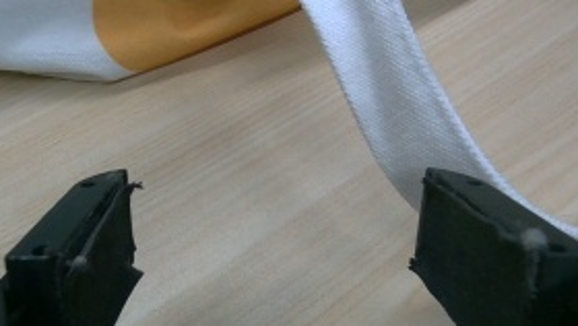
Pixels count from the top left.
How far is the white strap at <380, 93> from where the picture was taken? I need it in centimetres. ~11.5 centimetres
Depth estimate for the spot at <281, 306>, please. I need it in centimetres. ~13.2 centimetres
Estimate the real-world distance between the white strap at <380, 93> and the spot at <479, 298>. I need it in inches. ~2.1 inches
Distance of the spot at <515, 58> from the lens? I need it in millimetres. ~200 millimetres
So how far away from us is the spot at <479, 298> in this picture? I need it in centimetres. ~8.2 centimetres
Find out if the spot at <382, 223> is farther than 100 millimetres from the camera yes
